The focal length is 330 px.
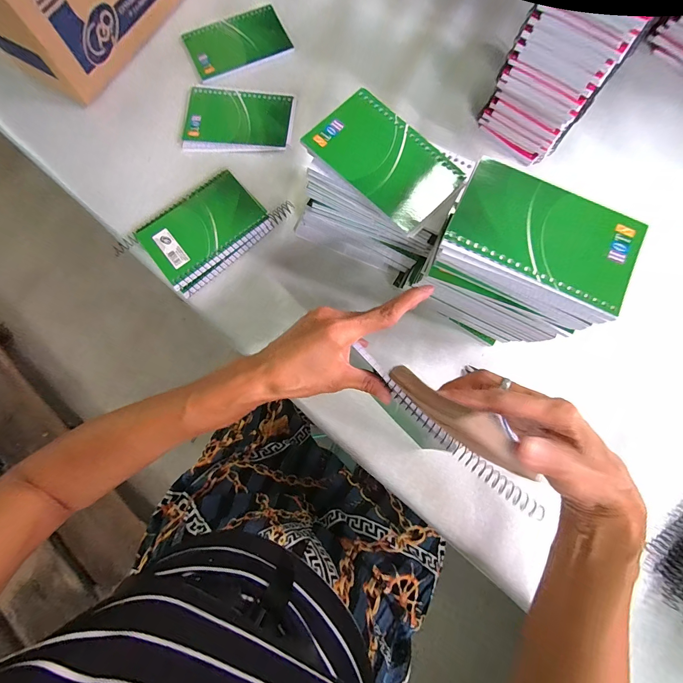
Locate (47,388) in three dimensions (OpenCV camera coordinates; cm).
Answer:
(-121.8, 19.7, 131.9)

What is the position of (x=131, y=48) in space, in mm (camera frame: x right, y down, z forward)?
(-272, -376, 423)

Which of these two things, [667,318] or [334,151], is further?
[667,318]

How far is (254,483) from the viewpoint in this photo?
0.463 m

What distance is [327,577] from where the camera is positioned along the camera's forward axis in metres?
0.355

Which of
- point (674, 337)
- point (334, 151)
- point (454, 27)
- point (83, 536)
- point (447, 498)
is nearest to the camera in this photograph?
point (334, 151)

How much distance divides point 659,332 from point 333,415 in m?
0.419

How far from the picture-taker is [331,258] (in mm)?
384

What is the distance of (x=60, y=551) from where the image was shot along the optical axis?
0.956 m

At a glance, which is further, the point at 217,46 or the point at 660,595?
the point at 217,46

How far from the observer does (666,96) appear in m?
0.469

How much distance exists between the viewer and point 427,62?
46.0 centimetres

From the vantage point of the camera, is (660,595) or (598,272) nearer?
(598,272)

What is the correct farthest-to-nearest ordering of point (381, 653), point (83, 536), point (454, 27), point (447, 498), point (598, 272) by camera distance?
1. point (83, 536)
2. point (454, 27)
3. point (381, 653)
4. point (447, 498)
5. point (598, 272)

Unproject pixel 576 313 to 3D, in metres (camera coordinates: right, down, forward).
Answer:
(0.176, -0.020, 0.257)

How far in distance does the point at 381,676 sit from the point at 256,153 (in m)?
0.621

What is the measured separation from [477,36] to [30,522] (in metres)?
0.729

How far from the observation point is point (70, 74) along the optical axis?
383 millimetres

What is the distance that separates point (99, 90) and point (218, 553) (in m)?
0.576

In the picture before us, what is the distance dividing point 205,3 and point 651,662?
2.998ft

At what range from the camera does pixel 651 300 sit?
1.424 ft

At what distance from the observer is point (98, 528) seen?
1.021m

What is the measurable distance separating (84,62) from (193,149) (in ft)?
0.496
